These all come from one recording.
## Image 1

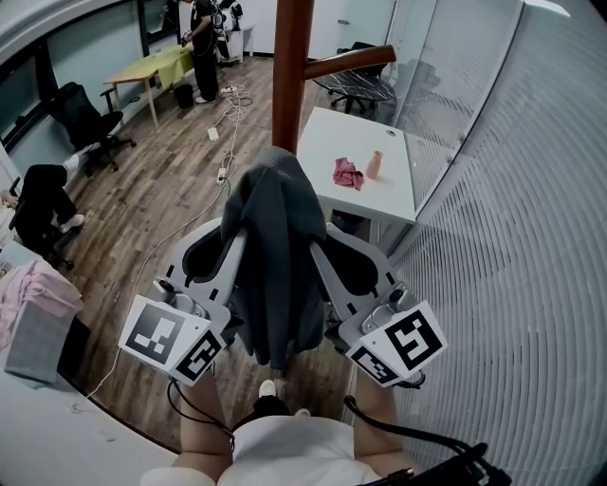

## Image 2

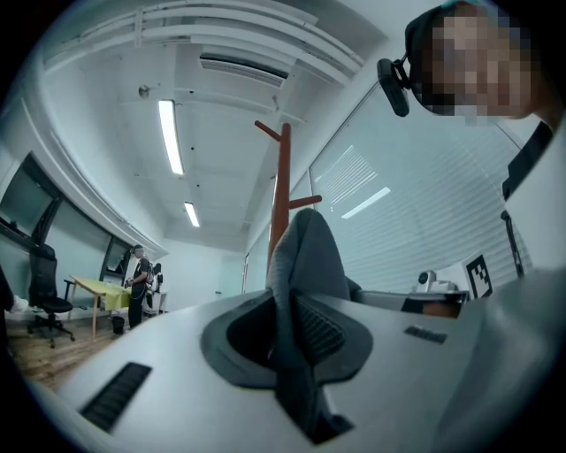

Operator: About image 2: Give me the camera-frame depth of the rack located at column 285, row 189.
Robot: 251 millimeters from the camera.
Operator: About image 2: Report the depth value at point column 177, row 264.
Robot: 3083 millimeters or so.
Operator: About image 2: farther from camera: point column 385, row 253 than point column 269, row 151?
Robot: no
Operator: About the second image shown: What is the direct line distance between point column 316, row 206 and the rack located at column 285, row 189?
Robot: Around 818 millimeters, point to point.
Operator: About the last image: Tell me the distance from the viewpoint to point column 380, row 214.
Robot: Somewhere near 526 millimeters.
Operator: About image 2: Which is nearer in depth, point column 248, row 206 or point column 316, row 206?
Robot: It looks like point column 316, row 206 is nearer.
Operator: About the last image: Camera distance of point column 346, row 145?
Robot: The depth is 791 millimeters.
